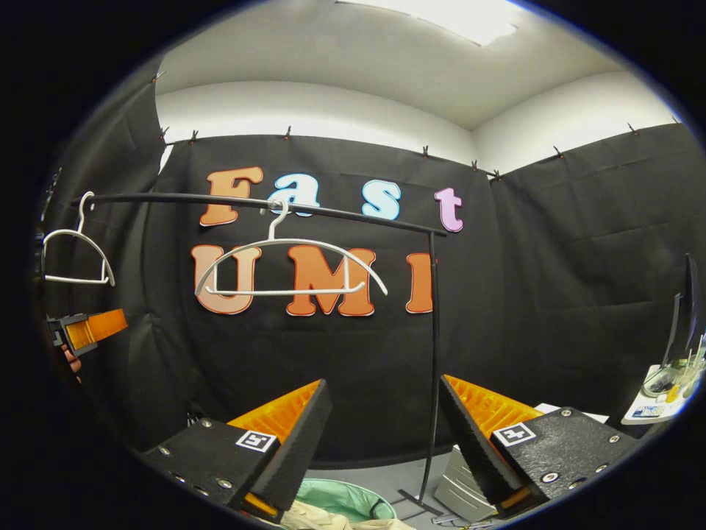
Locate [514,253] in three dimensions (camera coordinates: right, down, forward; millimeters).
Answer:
(1034, -91, 1262)

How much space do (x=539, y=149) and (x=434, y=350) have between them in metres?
2.24

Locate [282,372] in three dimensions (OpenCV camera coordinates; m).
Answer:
(-0.325, 0.536, 0.917)

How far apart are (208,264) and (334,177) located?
0.79m

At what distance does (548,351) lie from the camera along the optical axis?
89.2cm

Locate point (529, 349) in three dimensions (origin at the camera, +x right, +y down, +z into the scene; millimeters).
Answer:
(1034, 569, 1021)

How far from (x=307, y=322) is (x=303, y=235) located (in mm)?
445

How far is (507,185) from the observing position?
1343 mm

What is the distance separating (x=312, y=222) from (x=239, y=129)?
1215 millimetres

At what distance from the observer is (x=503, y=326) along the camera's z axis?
1.25 metres

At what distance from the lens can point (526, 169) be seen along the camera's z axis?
115.9 cm

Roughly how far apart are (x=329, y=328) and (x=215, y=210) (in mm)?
811

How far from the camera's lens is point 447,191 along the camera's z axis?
1293mm

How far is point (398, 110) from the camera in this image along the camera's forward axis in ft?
6.39

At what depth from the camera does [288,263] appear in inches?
40.38

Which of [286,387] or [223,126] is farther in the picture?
[223,126]

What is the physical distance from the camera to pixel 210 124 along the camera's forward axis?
3.884 ft

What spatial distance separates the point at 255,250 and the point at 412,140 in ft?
6.34

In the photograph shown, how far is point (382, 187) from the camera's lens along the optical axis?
1.20 metres

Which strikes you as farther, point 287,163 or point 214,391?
point 287,163

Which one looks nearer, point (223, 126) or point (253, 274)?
point (253, 274)
